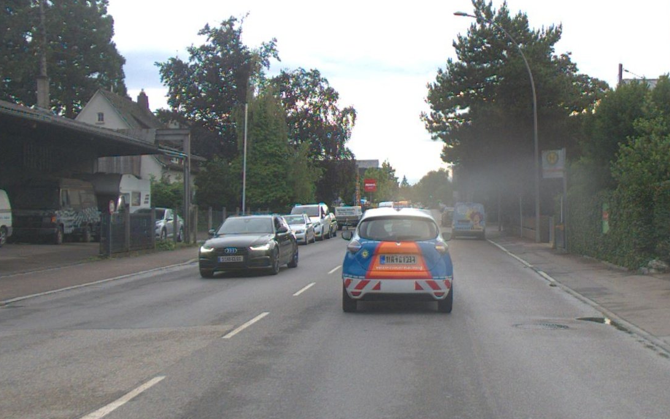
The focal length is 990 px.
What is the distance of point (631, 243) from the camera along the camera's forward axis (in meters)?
23.2

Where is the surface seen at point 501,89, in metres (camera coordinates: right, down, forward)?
(9.30, -6.38, 54.82)

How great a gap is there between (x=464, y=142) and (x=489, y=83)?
11.2 ft

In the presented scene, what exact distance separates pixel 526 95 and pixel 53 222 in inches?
1023

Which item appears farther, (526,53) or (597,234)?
(526,53)

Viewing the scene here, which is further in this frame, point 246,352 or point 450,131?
point 450,131

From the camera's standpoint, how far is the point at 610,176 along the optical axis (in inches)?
1078

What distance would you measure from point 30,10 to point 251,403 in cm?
6854

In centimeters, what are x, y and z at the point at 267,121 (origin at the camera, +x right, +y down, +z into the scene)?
(-424, -531, 6340)

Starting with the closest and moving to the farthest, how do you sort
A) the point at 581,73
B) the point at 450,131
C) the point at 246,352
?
the point at 246,352, the point at 450,131, the point at 581,73

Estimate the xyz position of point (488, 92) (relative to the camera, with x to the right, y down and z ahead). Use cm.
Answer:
(900, -652, 5759)

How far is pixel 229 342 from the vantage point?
11.6 meters

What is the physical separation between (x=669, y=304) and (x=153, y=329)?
318 inches

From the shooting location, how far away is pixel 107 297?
63.8 feet

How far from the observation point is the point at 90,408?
26.0ft

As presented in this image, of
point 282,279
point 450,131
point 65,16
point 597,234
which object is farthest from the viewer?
point 65,16

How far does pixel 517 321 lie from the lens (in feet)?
45.6

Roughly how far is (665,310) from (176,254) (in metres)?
22.6

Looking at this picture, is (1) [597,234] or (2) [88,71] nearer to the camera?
(1) [597,234]

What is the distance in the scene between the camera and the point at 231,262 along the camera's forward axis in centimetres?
2484

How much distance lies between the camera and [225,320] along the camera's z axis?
14.0 m

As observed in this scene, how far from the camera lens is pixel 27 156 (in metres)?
41.5

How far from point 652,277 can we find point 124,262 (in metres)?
15.9
